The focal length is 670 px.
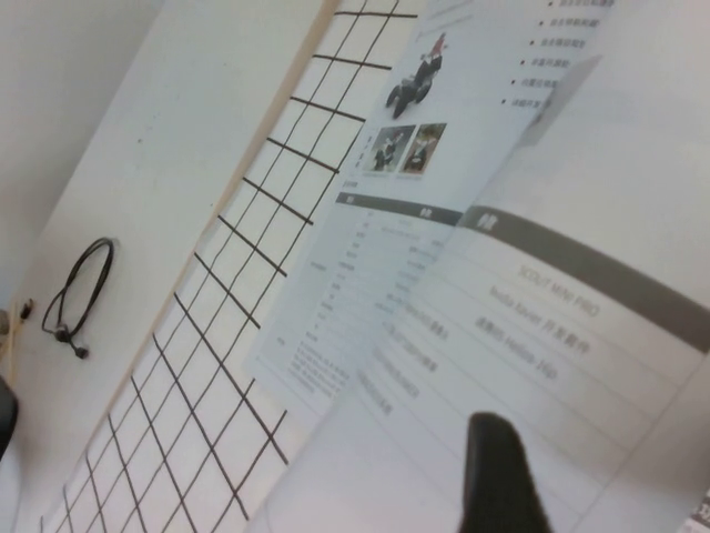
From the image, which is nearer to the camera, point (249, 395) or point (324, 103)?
point (249, 395)

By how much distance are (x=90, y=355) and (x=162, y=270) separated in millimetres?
135

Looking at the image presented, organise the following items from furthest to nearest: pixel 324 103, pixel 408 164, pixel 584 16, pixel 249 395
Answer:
1. pixel 324 103
2. pixel 249 395
3. pixel 408 164
4. pixel 584 16

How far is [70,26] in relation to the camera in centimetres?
105.5

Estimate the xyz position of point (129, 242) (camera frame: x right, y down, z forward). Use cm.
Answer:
(-25.0, -4.4, 75.6)

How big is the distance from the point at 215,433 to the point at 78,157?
82.7 centimetres

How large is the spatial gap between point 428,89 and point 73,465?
1.501ft

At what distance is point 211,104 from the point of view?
0.731 m

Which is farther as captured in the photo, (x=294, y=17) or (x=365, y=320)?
(x=294, y=17)

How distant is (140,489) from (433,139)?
1.086ft

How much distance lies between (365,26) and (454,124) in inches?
8.22

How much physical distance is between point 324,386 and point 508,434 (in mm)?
263

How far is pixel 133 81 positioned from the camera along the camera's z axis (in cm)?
104.9

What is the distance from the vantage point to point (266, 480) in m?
0.394

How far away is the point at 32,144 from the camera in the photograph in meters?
1.090

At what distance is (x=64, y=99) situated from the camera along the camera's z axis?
1.089m

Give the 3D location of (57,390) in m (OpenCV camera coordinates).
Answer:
(-0.320, 0.118, 0.735)

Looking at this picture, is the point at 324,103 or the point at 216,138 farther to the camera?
the point at 216,138

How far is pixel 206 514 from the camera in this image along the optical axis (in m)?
0.423

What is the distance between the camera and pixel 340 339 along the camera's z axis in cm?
37.0

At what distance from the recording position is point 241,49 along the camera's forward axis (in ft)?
2.381

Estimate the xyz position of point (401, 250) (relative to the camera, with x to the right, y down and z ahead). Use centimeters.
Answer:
(2.6, -1.7, 35.8)

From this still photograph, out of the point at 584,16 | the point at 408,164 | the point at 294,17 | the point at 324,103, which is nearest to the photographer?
the point at 584,16
